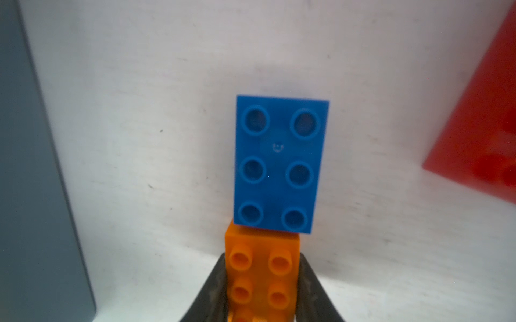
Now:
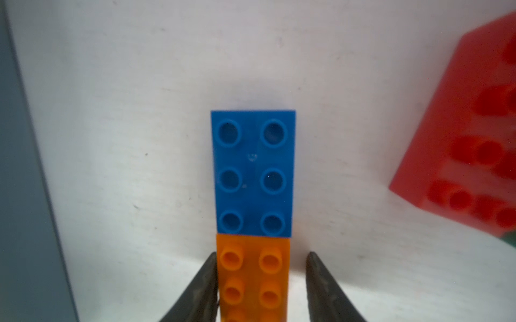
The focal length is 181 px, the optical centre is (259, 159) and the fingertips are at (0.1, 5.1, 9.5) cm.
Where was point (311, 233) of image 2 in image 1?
[335, 214]
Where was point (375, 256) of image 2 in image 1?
[402, 240]
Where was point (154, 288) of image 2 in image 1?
[169, 269]
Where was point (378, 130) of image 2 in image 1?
[414, 102]
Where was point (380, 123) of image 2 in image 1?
[417, 94]
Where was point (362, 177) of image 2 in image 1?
[393, 155]
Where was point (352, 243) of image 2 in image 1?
[378, 226]
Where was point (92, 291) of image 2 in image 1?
[107, 271]
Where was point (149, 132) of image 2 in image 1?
[164, 107]
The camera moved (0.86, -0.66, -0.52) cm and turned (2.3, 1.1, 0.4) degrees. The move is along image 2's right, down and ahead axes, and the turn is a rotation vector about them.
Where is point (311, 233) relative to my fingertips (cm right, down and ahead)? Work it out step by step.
In image 1: (335, 214)
Lens distortion: small
With the camera's turn undone = (335, 214) rotated by (-2.3, -1.1, -0.4) degrees = (332, 221)
Disparity in x = 332 − 311 = 21 px
Pixels from centre = 332 − 259 = 73 px
Depth = (focal length × move right − pixels from centre × move ahead) / disparity = (181 × 0.86 − 73 × (-0.52)) / 21 = (155.66 − (-37.96)) / 21 = 193.62 / 21 = 9.2 cm
Right of the camera ≈ 2.6 cm
Down from the camera ≈ 3.5 cm
From the fingertips = (right, down, depth) − fingertips = (2.6, 3.5, 9.2) − (0.1, 5.1, 9.5) = (2.5, -1.6, -0.3) cm
Would the fingertips close on that exact spot? maybe
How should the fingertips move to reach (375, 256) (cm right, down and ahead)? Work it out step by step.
In image 1: (402, 240)
Lens distortion: small
With the camera's turn undone = (402, 240) rotated by (-2.3, -1.1, -0.4) degrees = (400, 247)
Disparity in x = 400 − 375 = 25 px
Pixels from centre = 400 − 259 = 141 px
Depth = (focal length × move right − pixels from centre × move ahead) / disparity = (181 × 0.86 − 141 × (-0.52)) / 25 = (155.66 − (-73.32)) / 25 = 228.98 / 25 = 9.2 cm
Right of the camera ≈ 5.9 cm
Down from the camera ≈ 4.6 cm
From the fingertips = (right, down, depth) − fingertips = (5.9, 4.6, 9.2) − (0.1, 5.1, 9.5) = (5.8, -0.5, -0.3) cm
Would the fingertips close on that exact spot? no
